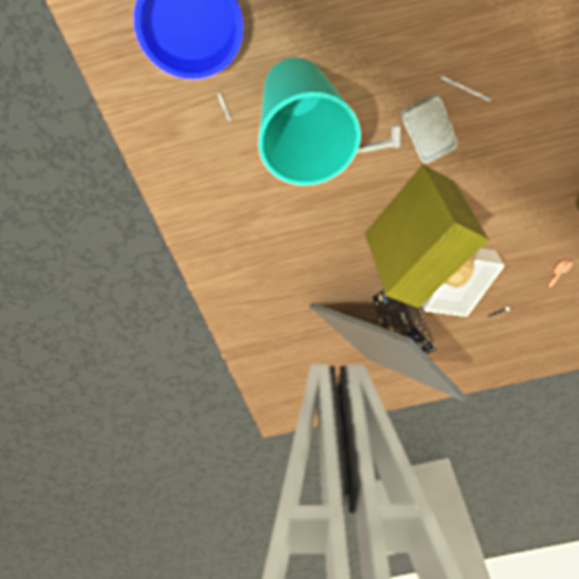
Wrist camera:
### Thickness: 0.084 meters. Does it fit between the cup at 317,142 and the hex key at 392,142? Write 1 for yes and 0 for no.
0

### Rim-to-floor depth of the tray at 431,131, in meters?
0.008

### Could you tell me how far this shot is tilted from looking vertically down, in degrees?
45

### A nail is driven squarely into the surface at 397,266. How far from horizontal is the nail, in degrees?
1

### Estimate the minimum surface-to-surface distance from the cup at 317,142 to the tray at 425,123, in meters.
0.085

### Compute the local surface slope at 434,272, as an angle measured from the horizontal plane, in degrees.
0

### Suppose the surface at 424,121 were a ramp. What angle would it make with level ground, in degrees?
1

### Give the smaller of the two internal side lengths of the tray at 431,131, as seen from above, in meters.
0.038

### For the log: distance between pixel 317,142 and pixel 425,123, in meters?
0.136

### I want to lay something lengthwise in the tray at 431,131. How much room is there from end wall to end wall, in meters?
0.065

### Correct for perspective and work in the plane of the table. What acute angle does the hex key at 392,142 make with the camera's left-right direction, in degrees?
8

